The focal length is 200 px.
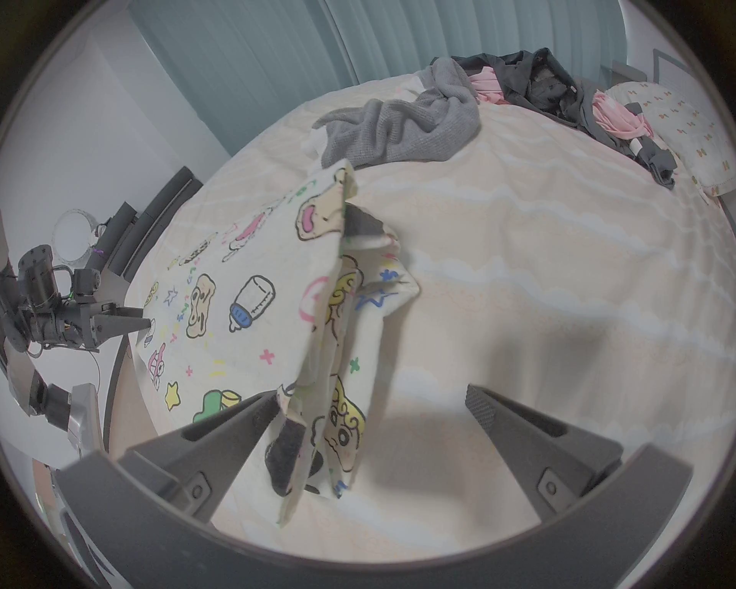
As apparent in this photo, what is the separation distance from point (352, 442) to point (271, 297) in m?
0.09

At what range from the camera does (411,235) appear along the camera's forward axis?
0.14 meters

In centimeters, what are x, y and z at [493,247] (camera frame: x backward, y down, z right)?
(-11.9, -3.2, 8.5)

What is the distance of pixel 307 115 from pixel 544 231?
2.726ft

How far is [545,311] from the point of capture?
0.09 metres

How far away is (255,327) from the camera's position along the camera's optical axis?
9.1cm

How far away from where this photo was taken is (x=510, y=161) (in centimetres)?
15.1

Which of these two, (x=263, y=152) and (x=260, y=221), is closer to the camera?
(x=260, y=221)

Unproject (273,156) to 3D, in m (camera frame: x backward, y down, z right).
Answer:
(-0.379, -0.323, -0.219)

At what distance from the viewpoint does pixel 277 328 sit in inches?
3.36

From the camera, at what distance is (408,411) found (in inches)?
3.64

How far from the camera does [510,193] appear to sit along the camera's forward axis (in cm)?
13.3

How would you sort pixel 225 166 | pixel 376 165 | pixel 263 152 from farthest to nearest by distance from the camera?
1. pixel 225 166
2. pixel 263 152
3. pixel 376 165

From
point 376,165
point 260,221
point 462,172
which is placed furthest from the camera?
point 376,165

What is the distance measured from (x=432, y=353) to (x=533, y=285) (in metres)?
0.07

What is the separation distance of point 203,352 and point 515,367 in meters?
0.18

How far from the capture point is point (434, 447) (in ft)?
0.26

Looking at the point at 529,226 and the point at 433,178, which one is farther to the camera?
the point at 433,178

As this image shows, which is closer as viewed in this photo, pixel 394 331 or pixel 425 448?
pixel 425 448

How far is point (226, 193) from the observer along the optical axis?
380 millimetres

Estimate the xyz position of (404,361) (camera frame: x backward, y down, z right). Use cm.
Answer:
(-10.6, 3.7, 2.1)

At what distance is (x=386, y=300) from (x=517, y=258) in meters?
0.09

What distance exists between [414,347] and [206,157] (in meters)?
2.52
